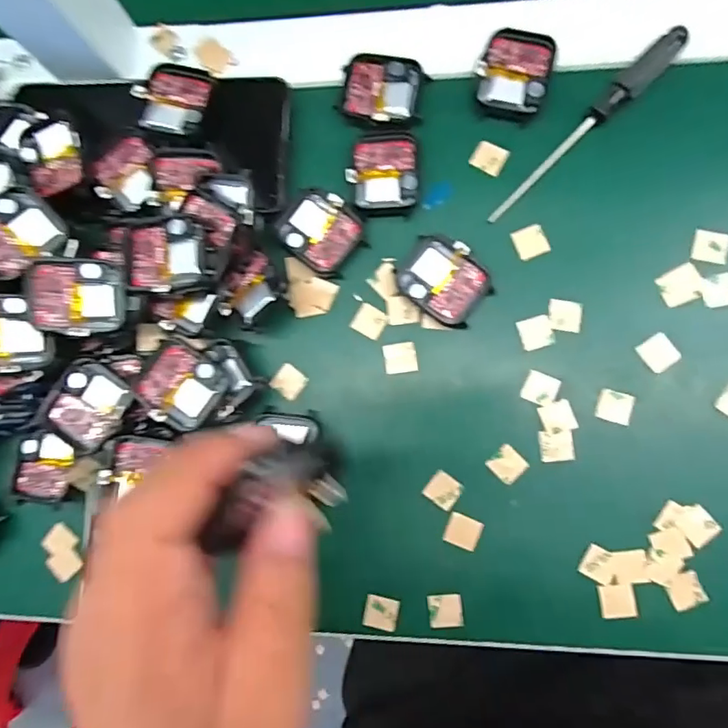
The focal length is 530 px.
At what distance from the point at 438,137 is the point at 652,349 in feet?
0.514

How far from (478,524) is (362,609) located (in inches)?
2.88

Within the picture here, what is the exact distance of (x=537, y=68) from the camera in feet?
0.910

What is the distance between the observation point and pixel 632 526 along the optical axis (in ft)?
0.844

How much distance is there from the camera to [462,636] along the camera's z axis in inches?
10.30

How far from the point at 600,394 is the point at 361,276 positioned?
0.450 feet

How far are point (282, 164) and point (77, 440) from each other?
0.179m

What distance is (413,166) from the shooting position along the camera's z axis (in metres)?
0.283

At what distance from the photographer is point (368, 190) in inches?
11.11

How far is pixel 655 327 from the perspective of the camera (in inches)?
10.43

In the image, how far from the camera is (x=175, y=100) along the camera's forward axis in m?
0.282

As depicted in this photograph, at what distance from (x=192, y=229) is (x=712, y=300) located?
0.853 ft

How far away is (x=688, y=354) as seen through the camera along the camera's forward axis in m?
0.263

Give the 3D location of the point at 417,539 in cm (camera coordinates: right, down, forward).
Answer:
(2.7, 9.0, 27.0)

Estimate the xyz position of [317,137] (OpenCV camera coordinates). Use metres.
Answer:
(-0.026, -0.124, 0.288)

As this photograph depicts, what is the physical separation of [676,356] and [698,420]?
0.033 metres

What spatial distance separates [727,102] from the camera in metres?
0.267

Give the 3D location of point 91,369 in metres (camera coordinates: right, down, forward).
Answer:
(-0.140, 0.003, 0.270)
